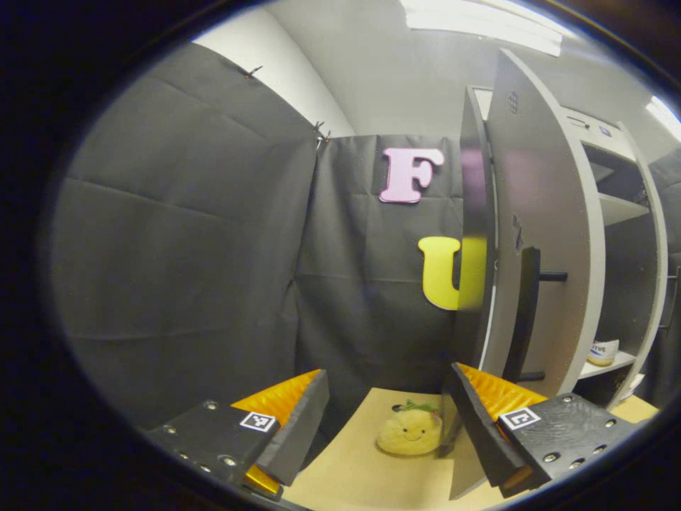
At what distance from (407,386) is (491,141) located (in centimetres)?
110.5

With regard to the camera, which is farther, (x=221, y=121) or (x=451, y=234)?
(x=451, y=234)

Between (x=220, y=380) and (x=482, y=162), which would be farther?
(x=220, y=380)

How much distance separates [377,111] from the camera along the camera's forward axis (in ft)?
7.852

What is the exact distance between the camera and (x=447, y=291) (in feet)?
2.733

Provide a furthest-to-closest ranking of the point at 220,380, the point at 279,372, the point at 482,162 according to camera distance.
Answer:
1. the point at 279,372
2. the point at 220,380
3. the point at 482,162

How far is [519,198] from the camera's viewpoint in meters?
0.235

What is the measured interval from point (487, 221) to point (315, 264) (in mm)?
816

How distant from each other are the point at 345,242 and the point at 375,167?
0.477m

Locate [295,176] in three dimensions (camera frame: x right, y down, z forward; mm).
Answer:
(-238, -444, 1062)

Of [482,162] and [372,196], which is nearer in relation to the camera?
[482,162]

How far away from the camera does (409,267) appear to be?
92.8 centimetres

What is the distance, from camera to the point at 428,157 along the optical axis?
39.44 inches

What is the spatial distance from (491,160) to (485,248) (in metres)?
0.213

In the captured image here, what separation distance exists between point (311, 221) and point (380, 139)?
0.659 m

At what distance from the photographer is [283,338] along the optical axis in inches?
36.78

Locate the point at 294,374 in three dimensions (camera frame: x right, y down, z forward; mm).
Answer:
(-250, 638, 940)

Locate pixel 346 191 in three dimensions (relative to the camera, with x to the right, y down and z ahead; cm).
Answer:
(2.2, -36.5, 109.7)

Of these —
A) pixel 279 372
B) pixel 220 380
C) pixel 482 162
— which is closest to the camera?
pixel 482 162

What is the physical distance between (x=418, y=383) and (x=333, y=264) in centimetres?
75.2

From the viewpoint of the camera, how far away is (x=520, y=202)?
23.4 centimetres

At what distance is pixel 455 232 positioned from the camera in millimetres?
890

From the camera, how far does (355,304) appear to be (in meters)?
0.968
